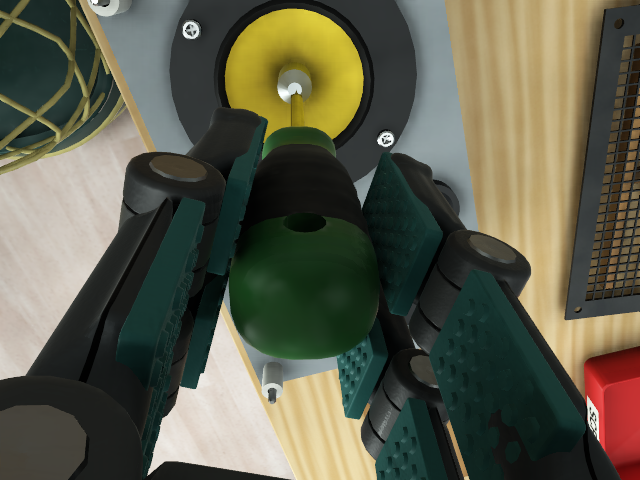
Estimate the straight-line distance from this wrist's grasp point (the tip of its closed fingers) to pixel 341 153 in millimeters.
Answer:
206

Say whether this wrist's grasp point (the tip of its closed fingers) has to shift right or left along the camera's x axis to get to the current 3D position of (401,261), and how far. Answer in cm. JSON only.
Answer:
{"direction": "right", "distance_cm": 2.1}

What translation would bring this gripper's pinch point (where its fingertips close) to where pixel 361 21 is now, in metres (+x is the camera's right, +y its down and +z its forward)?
(0.028, -0.124, 0.162)

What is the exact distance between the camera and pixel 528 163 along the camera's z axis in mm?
482

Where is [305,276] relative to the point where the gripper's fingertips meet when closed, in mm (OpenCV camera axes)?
(2, 4, -30)

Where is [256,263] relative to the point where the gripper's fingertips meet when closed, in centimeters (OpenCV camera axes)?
(-0.8, 0.2, -2.9)

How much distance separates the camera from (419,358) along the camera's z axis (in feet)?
0.361

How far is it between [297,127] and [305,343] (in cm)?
9.6

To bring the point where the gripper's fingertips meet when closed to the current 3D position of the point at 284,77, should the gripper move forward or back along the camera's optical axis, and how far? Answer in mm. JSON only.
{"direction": "forward", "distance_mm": 167}

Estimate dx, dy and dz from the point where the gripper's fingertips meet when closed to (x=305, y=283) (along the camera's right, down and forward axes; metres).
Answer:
(0.002, 0.006, -0.030)

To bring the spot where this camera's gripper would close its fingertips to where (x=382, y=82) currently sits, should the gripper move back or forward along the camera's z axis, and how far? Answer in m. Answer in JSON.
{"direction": "forward", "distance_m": 0.178}

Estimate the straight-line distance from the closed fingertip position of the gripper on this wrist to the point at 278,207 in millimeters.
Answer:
18

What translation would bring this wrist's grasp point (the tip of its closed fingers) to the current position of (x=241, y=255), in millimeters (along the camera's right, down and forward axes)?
(-11, 1, -26)

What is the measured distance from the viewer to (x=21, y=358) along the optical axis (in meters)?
1.581

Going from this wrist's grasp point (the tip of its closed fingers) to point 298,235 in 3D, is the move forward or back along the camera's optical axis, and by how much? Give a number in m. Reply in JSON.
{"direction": "back", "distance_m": 0.027}

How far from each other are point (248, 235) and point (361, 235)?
0.023 meters

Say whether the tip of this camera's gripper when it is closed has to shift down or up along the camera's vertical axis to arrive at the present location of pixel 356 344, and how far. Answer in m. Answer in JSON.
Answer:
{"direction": "down", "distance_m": 0.020}

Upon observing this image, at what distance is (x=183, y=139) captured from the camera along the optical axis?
12.80 inches

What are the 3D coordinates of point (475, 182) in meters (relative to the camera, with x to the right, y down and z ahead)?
(0.146, -0.054, 0.489)
